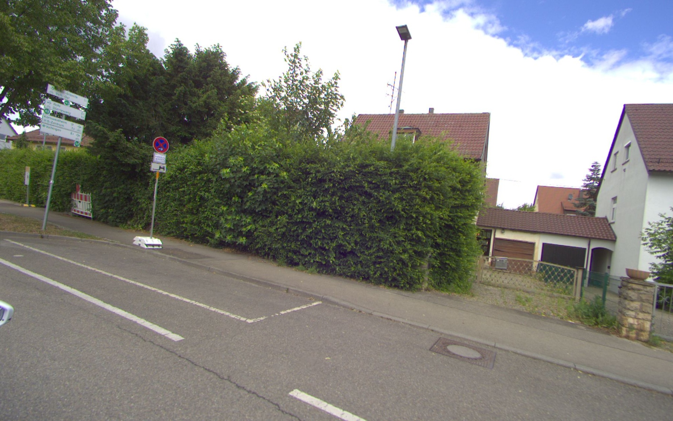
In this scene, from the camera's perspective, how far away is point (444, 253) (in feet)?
30.3

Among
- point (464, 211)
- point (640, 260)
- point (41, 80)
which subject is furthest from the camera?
point (640, 260)

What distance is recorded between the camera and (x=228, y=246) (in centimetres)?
1114

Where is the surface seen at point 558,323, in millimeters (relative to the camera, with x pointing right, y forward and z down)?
(4389, 6878, 1976)

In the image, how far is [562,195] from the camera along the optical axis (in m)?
54.3

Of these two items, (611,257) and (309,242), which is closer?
(309,242)

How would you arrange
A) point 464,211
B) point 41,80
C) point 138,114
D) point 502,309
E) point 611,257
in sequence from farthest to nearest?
1. point 611,257
2. point 138,114
3. point 41,80
4. point 464,211
5. point 502,309

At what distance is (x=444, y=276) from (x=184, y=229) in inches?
333

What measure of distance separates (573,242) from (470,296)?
1762 centimetres

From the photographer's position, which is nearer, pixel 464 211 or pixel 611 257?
pixel 464 211

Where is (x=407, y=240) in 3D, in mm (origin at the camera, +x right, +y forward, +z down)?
(1630, 8182, 469)

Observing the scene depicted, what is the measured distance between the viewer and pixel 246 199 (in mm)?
9811

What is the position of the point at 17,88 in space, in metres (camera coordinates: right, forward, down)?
(-10.14, 10.93, -4.01)

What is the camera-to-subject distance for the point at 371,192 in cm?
826

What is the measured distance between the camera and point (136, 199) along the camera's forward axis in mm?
12796

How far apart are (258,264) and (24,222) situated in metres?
7.81

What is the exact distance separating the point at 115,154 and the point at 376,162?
29.8 feet

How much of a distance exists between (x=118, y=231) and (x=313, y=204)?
7.88 meters

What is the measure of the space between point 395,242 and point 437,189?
4.97 ft

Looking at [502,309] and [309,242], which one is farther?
[309,242]

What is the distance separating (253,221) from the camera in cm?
1000

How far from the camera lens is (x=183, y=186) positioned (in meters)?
11.6

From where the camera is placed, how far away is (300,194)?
9.00 m
